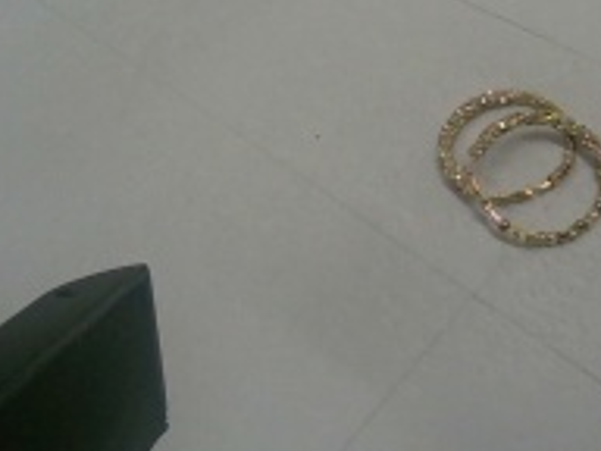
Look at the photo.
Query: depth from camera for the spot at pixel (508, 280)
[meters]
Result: It's about 0.186m away.
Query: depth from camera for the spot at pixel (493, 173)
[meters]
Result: It's about 0.206m away.
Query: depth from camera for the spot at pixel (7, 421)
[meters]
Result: It's about 0.066m away.
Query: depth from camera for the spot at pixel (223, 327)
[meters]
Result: It's about 0.210m away.
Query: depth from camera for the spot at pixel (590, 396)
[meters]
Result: It's about 0.163m away.
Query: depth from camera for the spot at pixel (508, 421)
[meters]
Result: It's about 0.167m away.
